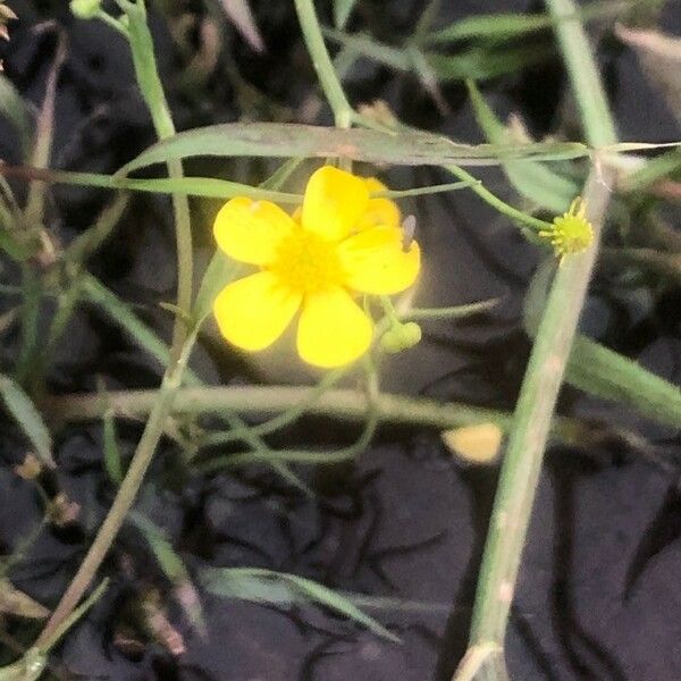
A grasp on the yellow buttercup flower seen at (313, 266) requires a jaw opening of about 1.6cm.
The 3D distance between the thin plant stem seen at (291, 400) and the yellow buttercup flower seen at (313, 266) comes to 1.6cm.
